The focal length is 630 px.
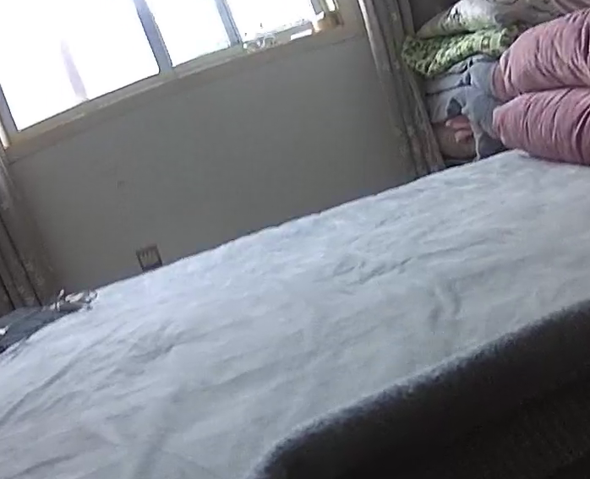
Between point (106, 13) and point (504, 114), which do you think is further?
point (106, 13)

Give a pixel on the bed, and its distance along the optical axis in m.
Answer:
(153,333), 0.885 m

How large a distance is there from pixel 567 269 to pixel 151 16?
2159 mm

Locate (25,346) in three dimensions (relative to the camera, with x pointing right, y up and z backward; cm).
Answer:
(-50.4, -18.9, -109.9)

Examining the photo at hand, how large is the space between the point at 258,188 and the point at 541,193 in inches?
59.02

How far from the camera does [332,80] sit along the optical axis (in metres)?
2.373

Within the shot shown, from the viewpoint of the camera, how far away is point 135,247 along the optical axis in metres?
2.378

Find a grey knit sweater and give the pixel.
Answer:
[533,375]

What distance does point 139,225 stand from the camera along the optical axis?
236.9cm

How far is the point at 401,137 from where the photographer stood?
230.5 cm

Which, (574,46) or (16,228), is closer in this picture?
(574,46)

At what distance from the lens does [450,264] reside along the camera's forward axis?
0.793 meters

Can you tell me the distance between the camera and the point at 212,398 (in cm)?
61.7

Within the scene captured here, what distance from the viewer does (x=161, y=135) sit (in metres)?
2.346

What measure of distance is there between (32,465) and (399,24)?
2.064 meters

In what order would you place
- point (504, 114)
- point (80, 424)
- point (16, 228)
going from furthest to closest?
point (16, 228)
point (504, 114)
point (80, 424)

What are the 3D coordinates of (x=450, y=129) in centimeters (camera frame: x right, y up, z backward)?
(52.2, 38.4, -208.0)

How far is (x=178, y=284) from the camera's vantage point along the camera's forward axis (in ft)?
3.863

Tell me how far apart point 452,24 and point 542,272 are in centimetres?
153.6
